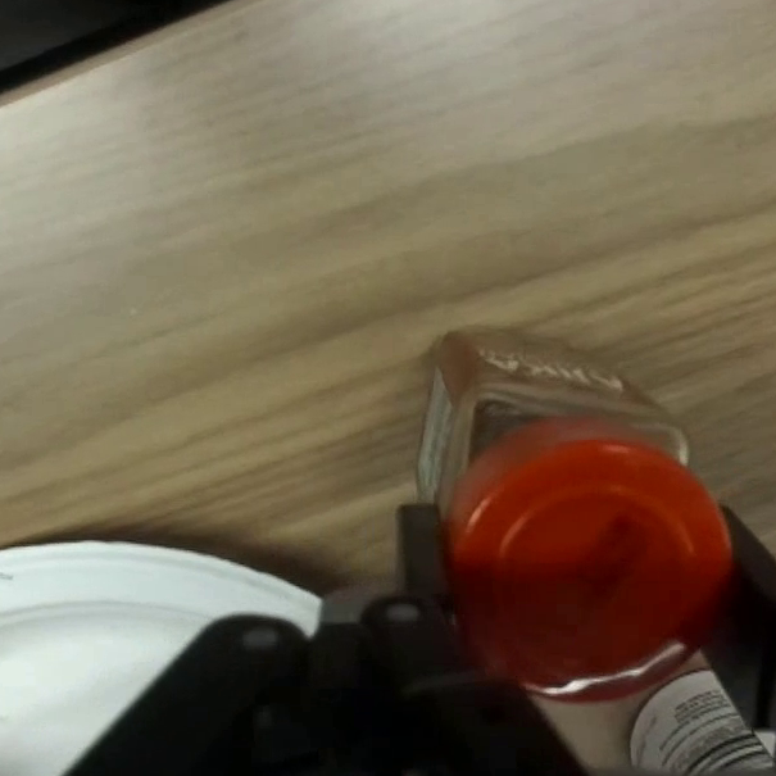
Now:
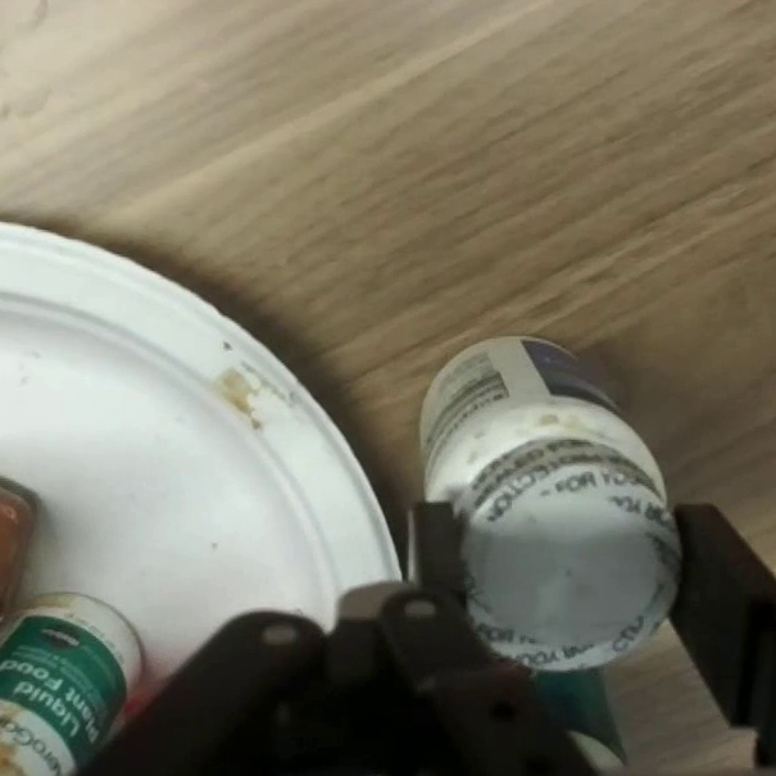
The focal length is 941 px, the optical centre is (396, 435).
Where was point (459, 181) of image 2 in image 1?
hidden
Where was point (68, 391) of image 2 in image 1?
hidden
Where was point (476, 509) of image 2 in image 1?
moved
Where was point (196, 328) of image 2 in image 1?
hidden
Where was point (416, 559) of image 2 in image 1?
on the gripper
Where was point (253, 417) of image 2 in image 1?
hidden
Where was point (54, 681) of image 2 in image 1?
out of view
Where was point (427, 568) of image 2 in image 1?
on the gripper
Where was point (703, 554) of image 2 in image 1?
on the gripper
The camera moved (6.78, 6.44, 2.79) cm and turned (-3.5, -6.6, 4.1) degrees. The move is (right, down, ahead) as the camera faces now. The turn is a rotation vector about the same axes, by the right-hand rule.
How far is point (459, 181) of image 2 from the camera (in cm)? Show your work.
In image 1: hidden, so can't triangulate
Depth ≈ 22.2 cm
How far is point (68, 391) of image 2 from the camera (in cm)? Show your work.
In image 1: hidden, so can't triangulate
Depth ≈ 24.1 cm
